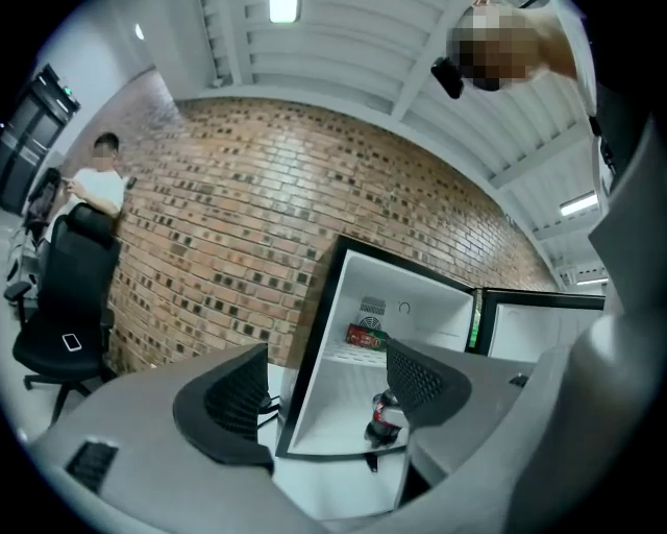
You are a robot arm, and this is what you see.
how about point (233,243), is it farther than 30 cm from the camera
a) No
b) Yes
=> b) Yes
Camera distance of point (247,262)?
a) 34 cm
b) 49 cm
c) 24 cm
d) 70 cm
=> d) 70 cm
Could you estimate how far point (392,185) is from the camera?
a) 144 cm
b) 93 cm
c) 221 cm
=> b) 93 cm
Judging from the image, how far is point (233,243) from point (256,390)?
a) 136 cm
b) 79 cm
=> b) 79 cm
